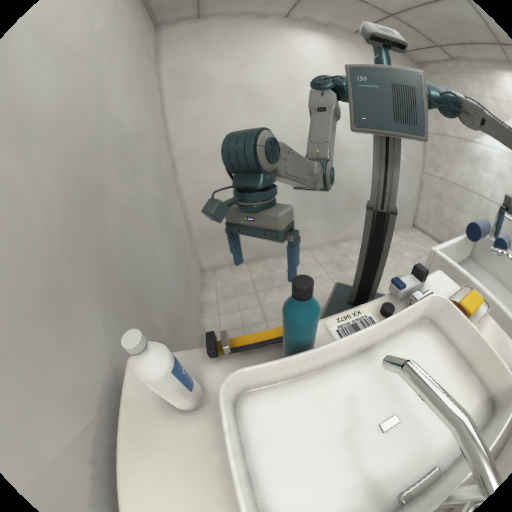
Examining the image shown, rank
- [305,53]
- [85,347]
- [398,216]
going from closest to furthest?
1. [85,347]
2. [305,53]
3. [398,216]

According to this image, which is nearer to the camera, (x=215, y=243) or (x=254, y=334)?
(x=254, y=334)

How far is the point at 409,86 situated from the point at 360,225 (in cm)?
210.4

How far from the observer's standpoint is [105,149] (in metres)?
0.48

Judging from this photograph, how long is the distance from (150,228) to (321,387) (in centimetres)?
94.1

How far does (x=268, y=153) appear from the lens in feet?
0.80

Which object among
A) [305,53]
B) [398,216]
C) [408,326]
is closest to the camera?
[408,326]

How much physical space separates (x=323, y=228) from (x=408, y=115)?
180.2 cm

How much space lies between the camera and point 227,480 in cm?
16.9

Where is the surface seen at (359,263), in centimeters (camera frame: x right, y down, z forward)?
(57.9, 4.2, 103.0)

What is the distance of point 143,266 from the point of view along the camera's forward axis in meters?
0.74

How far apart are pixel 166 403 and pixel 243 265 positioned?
1.89m

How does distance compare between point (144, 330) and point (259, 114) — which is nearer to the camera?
point (144, 330)

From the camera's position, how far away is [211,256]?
207.4 cm

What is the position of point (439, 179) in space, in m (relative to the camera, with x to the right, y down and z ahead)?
(2.479, -1.034, 1.788)

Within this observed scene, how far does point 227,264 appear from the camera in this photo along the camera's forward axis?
216.6cm

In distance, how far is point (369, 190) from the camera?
6.740 feet

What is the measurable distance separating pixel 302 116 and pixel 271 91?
369 mm

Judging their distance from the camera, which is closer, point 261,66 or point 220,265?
point 261,66

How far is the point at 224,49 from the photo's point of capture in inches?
41.61

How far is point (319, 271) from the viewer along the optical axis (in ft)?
6.36

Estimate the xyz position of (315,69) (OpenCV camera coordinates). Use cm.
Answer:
(55.9, -175.3, 126.5)

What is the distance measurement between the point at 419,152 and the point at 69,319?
11.390 ft
